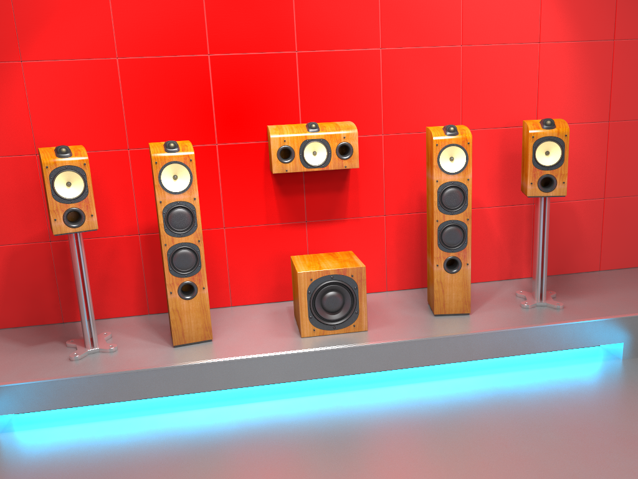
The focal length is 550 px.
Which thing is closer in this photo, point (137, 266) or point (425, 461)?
point (425, 461)

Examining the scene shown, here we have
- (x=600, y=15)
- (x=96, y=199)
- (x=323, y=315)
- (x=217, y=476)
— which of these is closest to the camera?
(x=217, y=476)

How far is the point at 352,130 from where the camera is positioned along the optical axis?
122 inches

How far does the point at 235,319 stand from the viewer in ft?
10.6

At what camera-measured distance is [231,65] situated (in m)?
3.15

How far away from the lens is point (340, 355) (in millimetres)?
2764

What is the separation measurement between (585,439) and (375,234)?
1643 millimetres

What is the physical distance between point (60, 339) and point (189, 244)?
3.22 ft

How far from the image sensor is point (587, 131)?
3.56 meters

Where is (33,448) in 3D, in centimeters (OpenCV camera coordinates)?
(-128, 93, 247)

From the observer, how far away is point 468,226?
299cm

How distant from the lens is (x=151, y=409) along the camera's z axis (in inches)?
108

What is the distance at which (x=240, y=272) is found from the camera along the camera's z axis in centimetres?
341

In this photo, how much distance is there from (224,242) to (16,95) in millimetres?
1388

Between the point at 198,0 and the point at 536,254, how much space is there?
2.37 meters

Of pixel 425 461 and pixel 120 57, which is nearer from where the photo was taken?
pixel 425 461

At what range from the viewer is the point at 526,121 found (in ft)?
10.1

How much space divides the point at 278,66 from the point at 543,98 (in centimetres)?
167

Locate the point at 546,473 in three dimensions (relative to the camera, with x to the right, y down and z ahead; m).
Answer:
(0.87, 0.90, 2.13)

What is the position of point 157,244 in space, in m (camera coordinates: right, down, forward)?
(-0.97, 0.03, 3.30)

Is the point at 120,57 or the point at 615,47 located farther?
the point at 615,47

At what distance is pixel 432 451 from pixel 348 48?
2221mm

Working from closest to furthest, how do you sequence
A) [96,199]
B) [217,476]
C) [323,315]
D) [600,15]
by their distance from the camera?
[217,476] < [323,315] < [96,199] < [600,15]
